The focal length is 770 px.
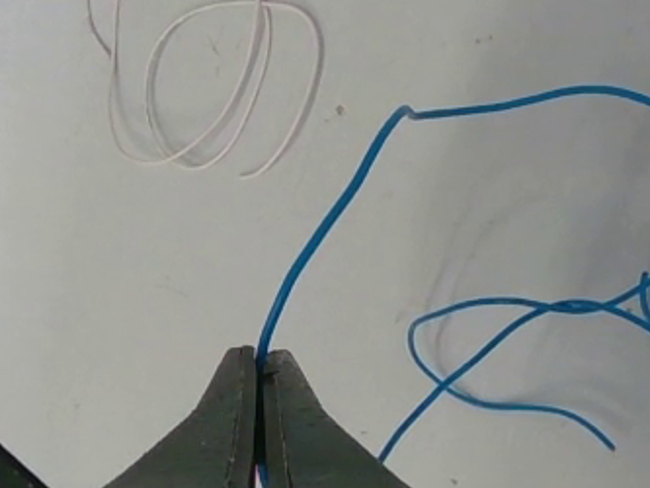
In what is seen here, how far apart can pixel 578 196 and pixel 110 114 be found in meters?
0.22

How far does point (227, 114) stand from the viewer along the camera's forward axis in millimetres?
327

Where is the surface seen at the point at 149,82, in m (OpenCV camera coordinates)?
(-0.082, -0.074, 0.352)

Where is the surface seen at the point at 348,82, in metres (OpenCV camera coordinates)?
(0.008, -0.061, 0.294)

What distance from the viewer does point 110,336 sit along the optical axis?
37.7cm

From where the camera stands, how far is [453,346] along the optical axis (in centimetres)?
27.5

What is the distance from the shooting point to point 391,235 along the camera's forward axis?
0.29m

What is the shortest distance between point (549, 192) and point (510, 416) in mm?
77

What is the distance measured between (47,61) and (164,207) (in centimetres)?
11.3

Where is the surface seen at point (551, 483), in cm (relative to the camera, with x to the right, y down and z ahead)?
(7.5, 8.0, 25.8)

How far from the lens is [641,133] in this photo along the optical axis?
23.8 centimetres

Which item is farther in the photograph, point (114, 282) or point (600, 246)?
point (114, 282)

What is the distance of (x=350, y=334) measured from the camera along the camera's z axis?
11.76 inches

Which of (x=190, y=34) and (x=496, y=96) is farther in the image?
(x=190, y=34)

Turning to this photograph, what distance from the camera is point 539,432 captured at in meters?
0.26

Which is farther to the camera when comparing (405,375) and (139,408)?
(139,408)

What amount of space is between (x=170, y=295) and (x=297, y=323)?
72 mm

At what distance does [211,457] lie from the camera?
0.09 m

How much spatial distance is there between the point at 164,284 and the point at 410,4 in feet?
0.55

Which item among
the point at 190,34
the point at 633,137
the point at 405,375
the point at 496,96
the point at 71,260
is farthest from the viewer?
the point at 71,260

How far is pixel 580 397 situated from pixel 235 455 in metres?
0.19

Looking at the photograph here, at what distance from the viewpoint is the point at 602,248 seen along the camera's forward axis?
24.6cm

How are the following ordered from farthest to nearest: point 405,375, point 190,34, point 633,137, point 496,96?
point 190,34 → point 405,375 → point 496,96 → point 633,137
